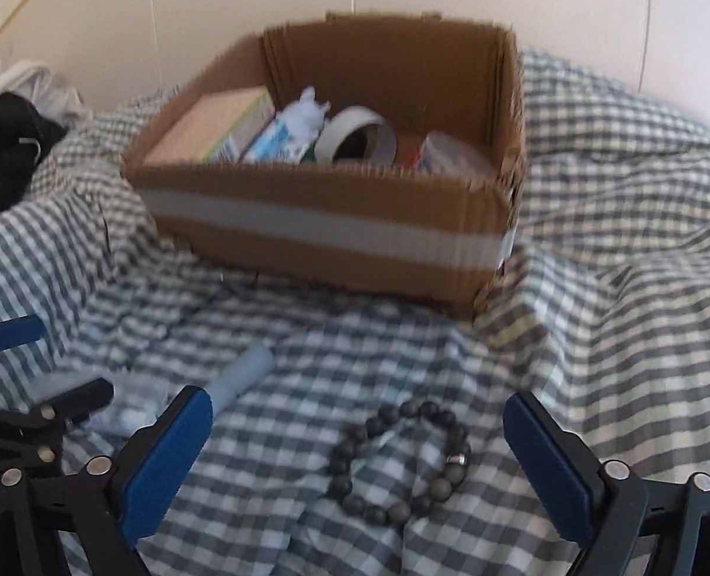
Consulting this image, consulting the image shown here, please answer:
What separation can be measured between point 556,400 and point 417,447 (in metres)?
0.083

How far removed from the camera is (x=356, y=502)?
16.0 centimetres

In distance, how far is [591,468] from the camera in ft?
0.206

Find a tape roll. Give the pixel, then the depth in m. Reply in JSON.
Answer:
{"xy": [357, 135], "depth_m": 0.319}

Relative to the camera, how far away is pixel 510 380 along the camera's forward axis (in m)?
0.208

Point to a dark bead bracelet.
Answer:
[401,463]

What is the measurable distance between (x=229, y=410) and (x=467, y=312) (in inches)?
7.03

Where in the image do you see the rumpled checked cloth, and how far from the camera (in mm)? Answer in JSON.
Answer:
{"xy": [653, 305], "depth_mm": 180}

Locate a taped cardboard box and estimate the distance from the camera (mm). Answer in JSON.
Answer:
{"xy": [325, 229], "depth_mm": 210}

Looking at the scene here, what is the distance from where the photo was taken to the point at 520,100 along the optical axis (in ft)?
0.566

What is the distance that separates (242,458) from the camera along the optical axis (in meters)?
0.189

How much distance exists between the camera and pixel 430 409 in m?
0.199

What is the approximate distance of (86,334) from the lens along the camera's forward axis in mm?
256

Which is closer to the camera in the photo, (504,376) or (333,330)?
(504,376)

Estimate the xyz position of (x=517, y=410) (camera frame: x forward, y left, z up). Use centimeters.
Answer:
(9.7, -4.9, -3.7)

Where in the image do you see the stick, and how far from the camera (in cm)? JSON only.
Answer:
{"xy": [248, 369], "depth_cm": 22.8}

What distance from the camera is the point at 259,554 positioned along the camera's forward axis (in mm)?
137

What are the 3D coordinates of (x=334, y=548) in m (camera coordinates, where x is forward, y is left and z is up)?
(0.147, 0.011, -0.130)

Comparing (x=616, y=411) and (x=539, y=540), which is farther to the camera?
(x=616, y=411)

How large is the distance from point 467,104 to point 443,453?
322 millimetres

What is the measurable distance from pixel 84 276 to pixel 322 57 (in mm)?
344
